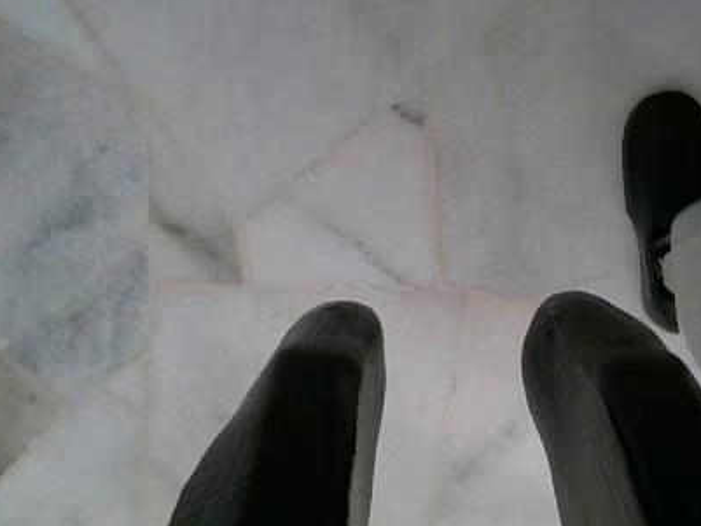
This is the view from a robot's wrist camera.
### What distance is point (147, 243) from the camera at? Reply in plain English.
Somewhere near 74 centimetres.

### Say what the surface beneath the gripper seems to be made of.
It seems to be made of polished stone, probably marble.

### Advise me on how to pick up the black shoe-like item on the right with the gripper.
Move the gripper to the right until the whole item is in view, then close the fingers gently around its sides.

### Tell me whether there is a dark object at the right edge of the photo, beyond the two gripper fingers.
Yes, a black object is partly in view at the right edge.

